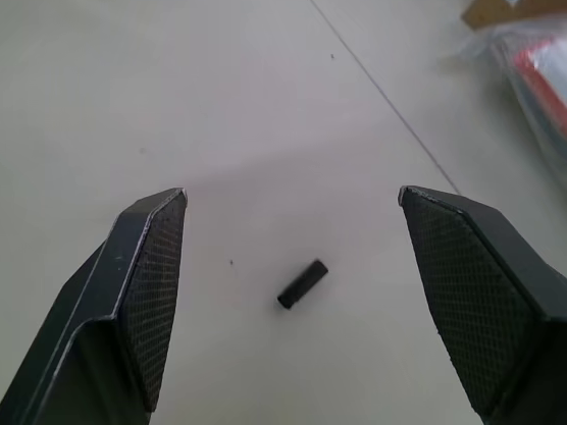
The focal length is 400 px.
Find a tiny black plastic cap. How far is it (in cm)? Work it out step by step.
Pixel: (302, 282)
Edge pixels: (281, 305), (323, 264)
Size in the image = √((323 - 281)² + (305 - 264)²) = 59 px
Physical size ≈ 2.9 cm
Distance = focal length · physical size / size in the image = 400 · 2.9 / 59 = 19.7 cm
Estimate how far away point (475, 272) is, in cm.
6.9
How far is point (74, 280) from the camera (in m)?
0.06
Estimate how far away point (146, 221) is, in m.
0.07
